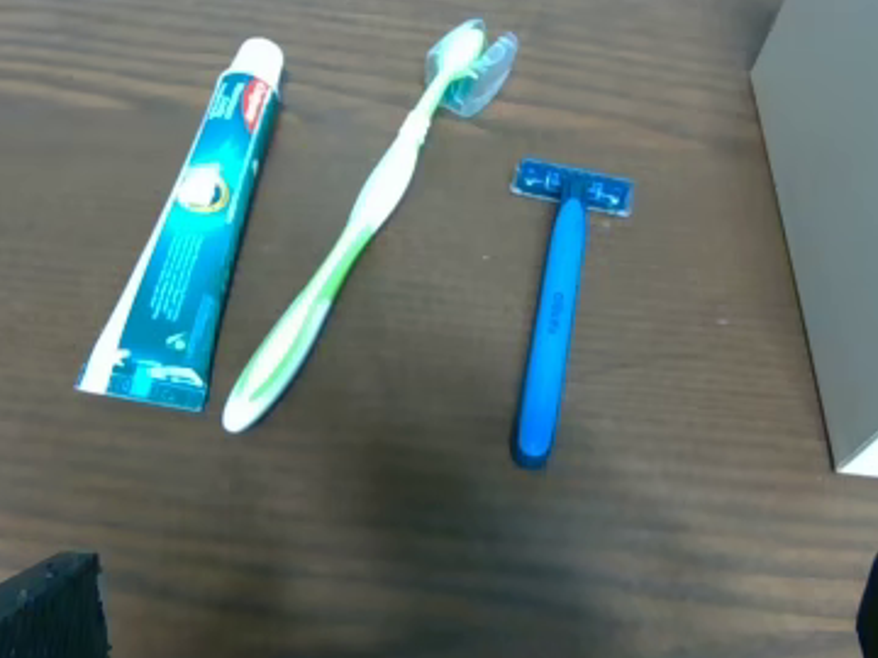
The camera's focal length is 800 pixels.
Sliding the blue razor at pixel (586, 191) over to the toothpaste at pixel (152, 354) would move it in the image in this vertical direction: down.
The horizontal direction the toothpaste at pixel (152, 354) must move in the image to reach the blue razor at pixel (586, 191) is right.
